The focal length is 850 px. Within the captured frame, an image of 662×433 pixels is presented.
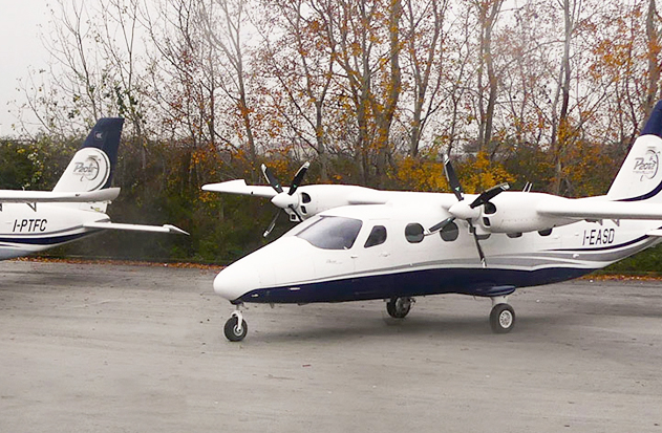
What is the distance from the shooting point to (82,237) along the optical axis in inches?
881

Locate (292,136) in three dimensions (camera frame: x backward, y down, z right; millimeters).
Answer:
(-26599, -2492, -1212)

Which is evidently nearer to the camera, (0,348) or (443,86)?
(0,348)

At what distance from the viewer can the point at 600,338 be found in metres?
13.5

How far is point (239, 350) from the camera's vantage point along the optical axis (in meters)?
12.1

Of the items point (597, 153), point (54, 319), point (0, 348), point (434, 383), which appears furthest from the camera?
point (597, 153)

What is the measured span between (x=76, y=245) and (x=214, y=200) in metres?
5.11

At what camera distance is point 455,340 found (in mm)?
13297

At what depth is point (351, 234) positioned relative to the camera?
1337cm

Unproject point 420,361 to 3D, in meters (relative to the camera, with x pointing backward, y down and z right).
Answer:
(-11.53, 1.96, 1.21)

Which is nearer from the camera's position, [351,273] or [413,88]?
[351,273]

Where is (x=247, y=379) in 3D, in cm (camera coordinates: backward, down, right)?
(-1022, 194, -100)

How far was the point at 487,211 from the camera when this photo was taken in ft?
43.5

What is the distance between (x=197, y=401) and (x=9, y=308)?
9037 mm

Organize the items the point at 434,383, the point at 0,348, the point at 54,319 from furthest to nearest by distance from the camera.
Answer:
the point at 54,319 → the point at 0,348 → the point at 434,383

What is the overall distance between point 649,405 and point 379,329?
5.74 meters

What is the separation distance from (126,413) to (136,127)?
75.8 feet

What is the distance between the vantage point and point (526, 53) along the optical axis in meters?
24.8

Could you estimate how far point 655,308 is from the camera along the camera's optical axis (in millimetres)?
16866

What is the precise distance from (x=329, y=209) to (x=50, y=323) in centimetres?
527

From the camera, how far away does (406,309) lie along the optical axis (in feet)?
49.9

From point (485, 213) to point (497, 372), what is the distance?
322 cm

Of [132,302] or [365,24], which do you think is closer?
[132,302]
